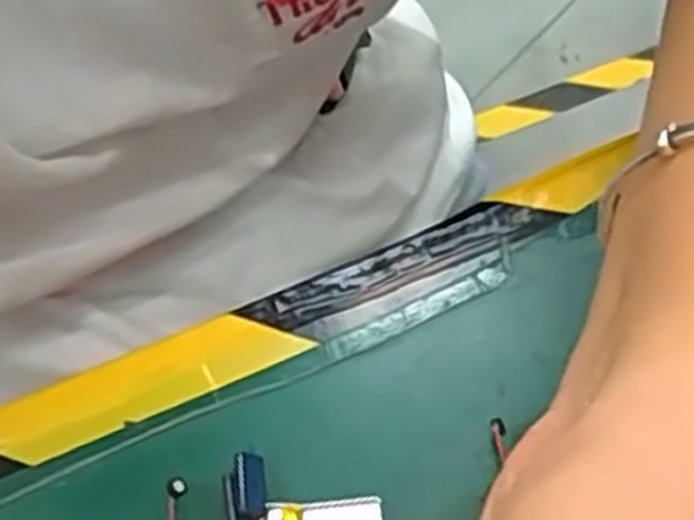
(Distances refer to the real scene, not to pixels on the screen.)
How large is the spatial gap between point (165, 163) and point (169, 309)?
65 mm

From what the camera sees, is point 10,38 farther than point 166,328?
No

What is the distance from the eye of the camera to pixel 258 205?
14.52 inches

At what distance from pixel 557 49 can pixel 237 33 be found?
1.019 metres

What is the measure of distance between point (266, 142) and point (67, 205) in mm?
66

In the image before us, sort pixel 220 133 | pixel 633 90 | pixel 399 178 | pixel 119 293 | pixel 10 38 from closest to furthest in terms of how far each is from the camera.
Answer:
pixel 10 38 → pixel 220 133 → pixel 119 293 → pixel 399 178 → pixel 633 90

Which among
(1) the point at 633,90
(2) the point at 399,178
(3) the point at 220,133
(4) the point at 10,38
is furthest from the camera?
(1) the point at 633,90

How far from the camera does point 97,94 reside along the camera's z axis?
0.267 m

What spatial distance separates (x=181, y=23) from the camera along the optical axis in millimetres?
256

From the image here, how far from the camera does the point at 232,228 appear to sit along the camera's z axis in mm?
364

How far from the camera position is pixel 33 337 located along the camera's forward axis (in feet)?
1.156

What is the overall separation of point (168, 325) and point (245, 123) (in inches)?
3.22

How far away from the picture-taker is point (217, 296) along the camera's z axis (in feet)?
1.191

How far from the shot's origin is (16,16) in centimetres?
24.9

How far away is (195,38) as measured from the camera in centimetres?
26.2

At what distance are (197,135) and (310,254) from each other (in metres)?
0.072

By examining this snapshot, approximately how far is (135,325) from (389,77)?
150 millimetres

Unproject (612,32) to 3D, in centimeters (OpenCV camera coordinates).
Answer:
(32.4, -27.8, 123.1)

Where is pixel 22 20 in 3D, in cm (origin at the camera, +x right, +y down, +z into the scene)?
(-7.9, -5.8, 25.1)

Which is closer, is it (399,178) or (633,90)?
(399,178)

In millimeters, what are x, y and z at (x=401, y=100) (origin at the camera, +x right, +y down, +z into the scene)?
(23, -67, 423)

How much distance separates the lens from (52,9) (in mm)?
250

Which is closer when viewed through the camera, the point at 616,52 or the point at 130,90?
the point at 130,90
